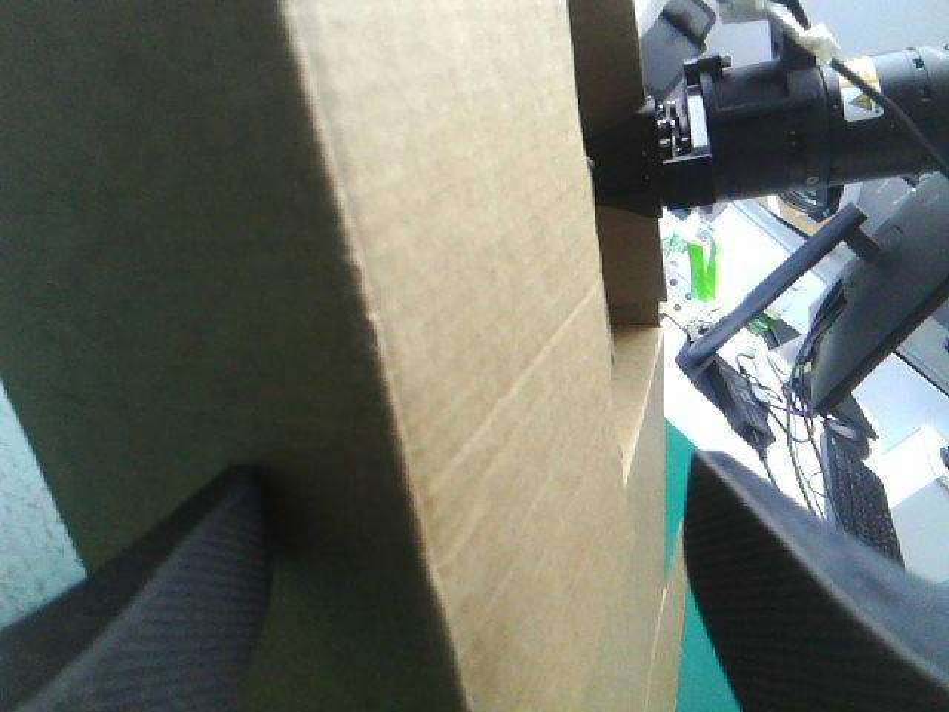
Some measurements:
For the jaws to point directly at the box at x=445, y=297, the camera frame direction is up.
